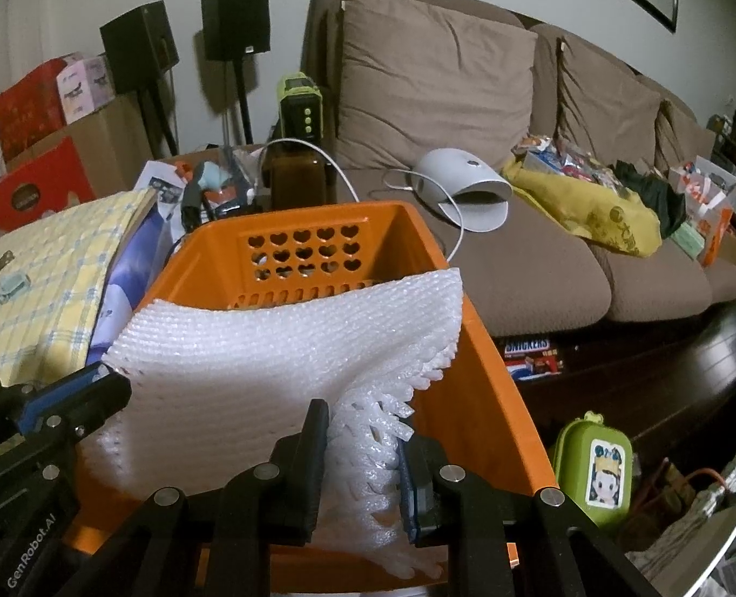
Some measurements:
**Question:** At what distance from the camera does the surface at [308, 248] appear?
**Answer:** 365 millimetres

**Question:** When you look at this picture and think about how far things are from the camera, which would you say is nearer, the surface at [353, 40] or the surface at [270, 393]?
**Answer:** the surface at [270, 393]

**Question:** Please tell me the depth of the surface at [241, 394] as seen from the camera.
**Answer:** 148 millimetres

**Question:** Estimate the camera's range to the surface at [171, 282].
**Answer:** 250 millimetres

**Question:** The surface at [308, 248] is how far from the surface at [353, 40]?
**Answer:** 636 millimetres

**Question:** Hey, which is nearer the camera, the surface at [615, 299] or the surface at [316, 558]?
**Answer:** the surface at [316, 558]

